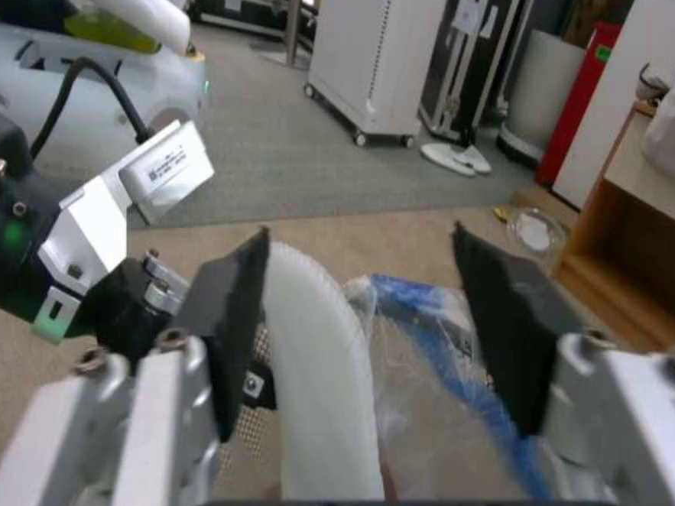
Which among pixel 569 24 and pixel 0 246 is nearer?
pixel 0 246

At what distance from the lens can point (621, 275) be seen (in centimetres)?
116.6

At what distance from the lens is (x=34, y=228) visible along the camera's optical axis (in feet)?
0.513

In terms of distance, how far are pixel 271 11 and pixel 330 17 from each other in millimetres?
1159

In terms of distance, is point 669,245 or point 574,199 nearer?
point 669,245

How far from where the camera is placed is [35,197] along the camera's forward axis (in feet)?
0.523

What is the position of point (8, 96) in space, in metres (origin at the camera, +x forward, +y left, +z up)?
(0.767, 0.685, 0.244)

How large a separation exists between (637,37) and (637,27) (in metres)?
0.026

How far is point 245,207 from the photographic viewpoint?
105.6 cm

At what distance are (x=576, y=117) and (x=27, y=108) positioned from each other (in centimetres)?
206.9

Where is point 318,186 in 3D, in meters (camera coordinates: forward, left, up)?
(1.263, 0.065, 0.170)

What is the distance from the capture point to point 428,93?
2.027 meters

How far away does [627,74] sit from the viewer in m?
1.518

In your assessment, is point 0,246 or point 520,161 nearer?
point 0,246

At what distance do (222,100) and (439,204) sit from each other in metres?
0.979

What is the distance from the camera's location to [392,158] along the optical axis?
1.629m

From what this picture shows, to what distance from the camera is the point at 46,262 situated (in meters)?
0.157
